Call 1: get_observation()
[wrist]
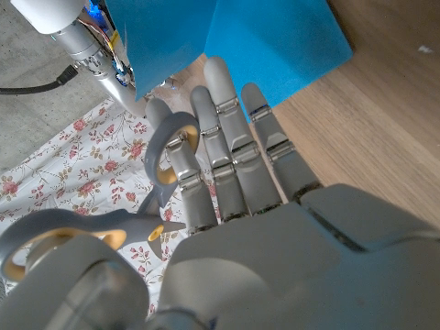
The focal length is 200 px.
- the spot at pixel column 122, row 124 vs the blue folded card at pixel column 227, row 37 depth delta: 632 mm
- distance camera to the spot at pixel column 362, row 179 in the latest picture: 225 mm
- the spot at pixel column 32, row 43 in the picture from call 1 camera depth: 711 mm
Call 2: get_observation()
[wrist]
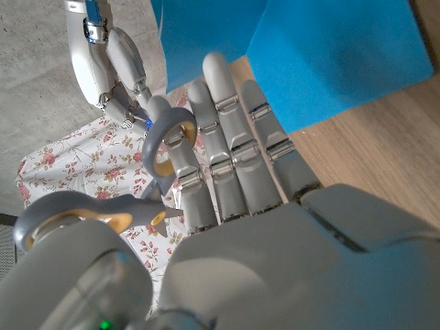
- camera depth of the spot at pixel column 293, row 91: 260 mm
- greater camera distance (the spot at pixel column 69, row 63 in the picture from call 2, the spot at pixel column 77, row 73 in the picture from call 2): The spot at pixel column 69, row 63 in the picture from call 2
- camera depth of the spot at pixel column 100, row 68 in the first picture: 301 mm
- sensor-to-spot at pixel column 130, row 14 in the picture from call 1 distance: 151 mm
